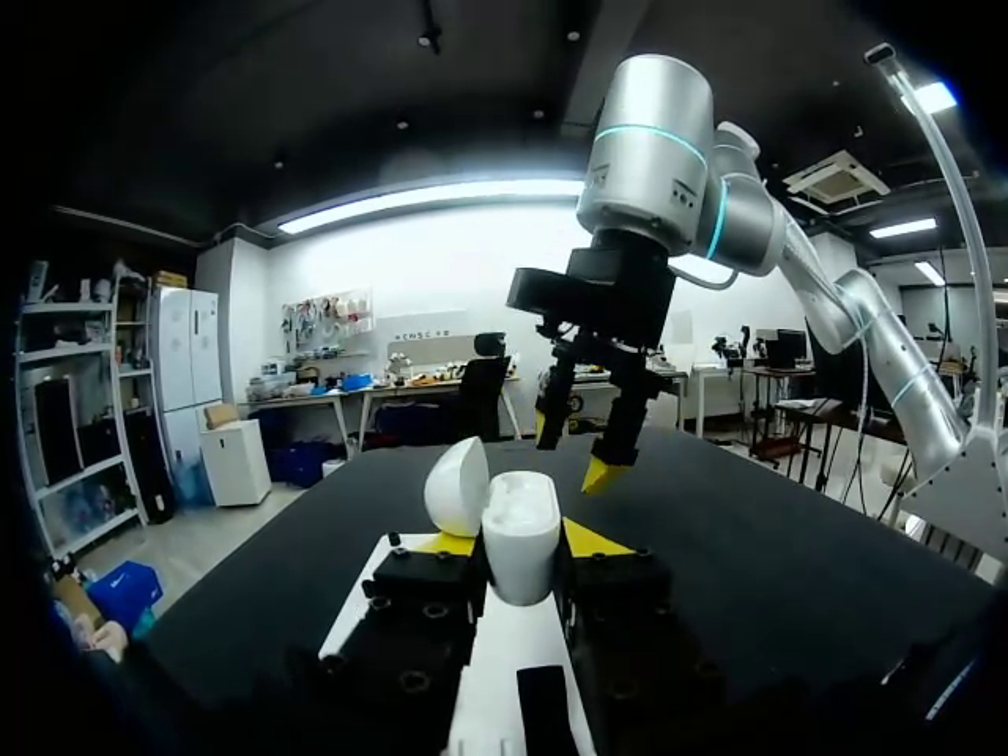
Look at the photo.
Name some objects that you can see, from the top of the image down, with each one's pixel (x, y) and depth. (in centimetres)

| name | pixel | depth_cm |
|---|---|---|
| white pegboard | [329, 320] | 290.1 |
| black computer monitor | [789, 345] | 210.0 |
| white desk | [701, 374] | 263.0 |
| black office chair | [482, 378] | 203.7 |
| white desk | [597, 380] | 225.6 |
| blue plastic bin | [355, 381] | 256.2 |
| white desk | [410, 391] | 242.1 |
| white desk | [334, 399] | 242.0 |

